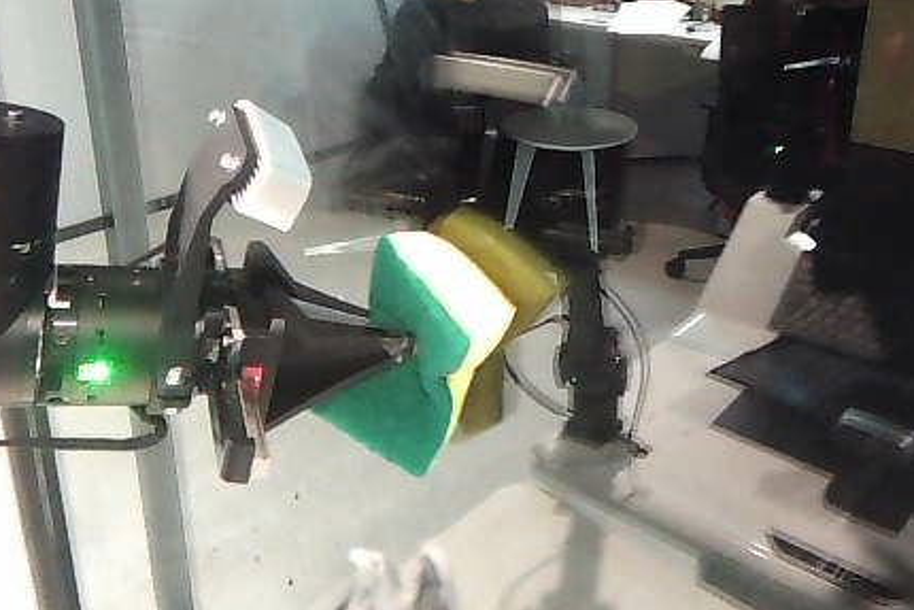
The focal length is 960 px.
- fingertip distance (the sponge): 34.8cm
